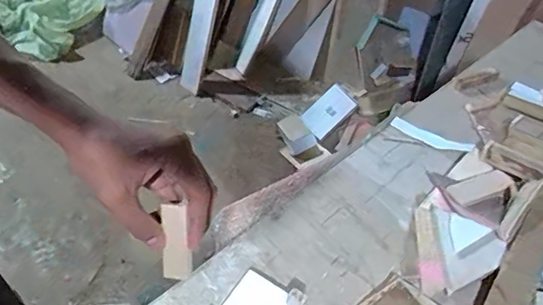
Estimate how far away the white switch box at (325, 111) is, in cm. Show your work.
Endpoints: (309, 129), (348, 93)
True span ≈ 18.0 cm
Span in the image = √((348 − 309)² + (129 − 93)²) = 53 px
Focal length ≈ 480 px
Distance from the camera = focal length × true span ÷ span in the image = 480 × 18.0 ÷ 53 = 163.0 cm
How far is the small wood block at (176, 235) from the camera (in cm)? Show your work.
Endpoints: (175, 203), (178, 280)
True span ≈ 6.6 cm
Span in the image = √((178 − 175)² + (280 − 203)²) = 77 px
Distance from the camera = focal length × true span ÷ span in the image = 480 × 6.6 ÷ 77 = 41.1 cm
